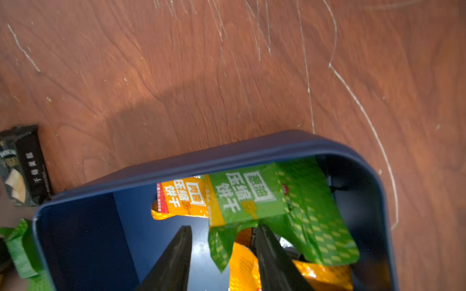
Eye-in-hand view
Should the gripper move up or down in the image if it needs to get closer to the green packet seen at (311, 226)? up
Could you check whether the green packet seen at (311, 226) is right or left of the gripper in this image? right
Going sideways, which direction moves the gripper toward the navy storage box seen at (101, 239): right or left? left
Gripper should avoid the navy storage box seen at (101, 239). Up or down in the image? up
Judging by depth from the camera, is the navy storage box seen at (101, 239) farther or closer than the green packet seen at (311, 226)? farther
